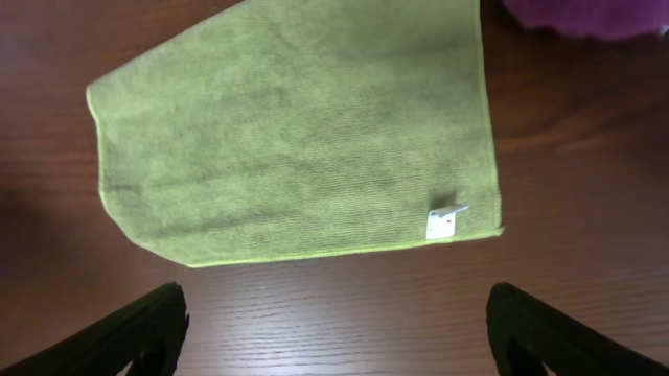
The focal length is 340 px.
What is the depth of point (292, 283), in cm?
26.7
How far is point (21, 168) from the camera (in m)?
0.29
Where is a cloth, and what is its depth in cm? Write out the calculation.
Pixel: (294, 124)
Endpoints: (99, 147), (486, 108)
Size in the image = √((486 - 99)² + (147 - 108)²) = 389 px
Real size ≈ 31.4 cm
Distance from the camera = focal length × real size / size in the image = 340 × 31.4 / 389 = 27.4 cm
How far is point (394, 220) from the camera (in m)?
0.26
